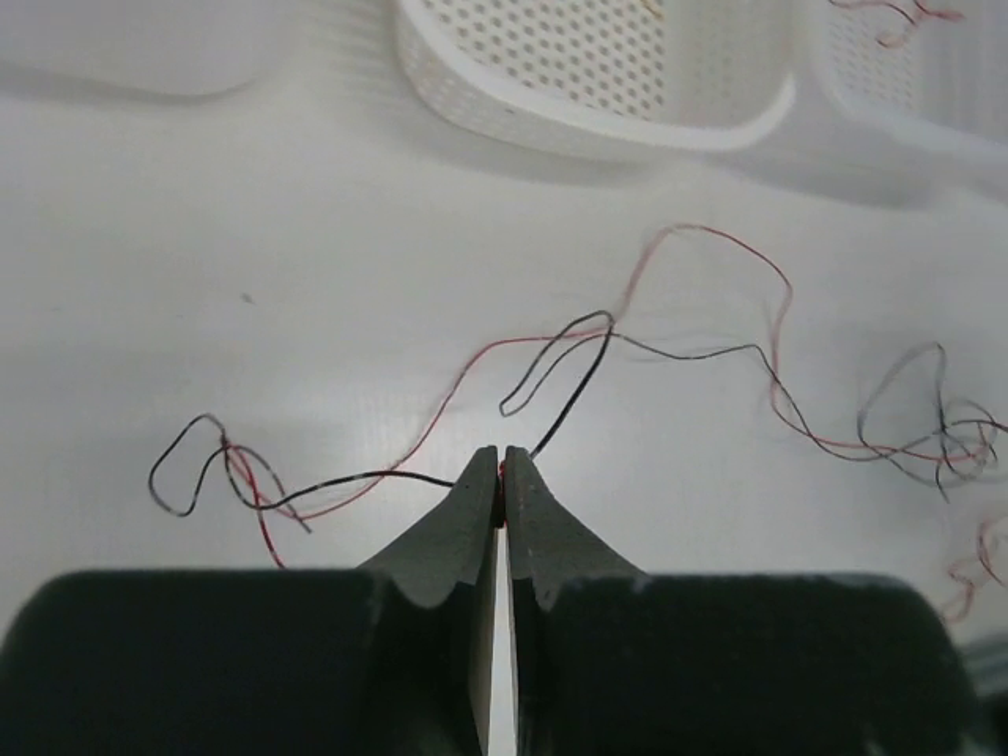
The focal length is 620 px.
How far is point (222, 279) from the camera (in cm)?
32.0
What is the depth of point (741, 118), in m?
0.344
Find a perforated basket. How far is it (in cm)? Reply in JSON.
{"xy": [610, 79], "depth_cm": 39.2}
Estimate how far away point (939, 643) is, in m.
0.030
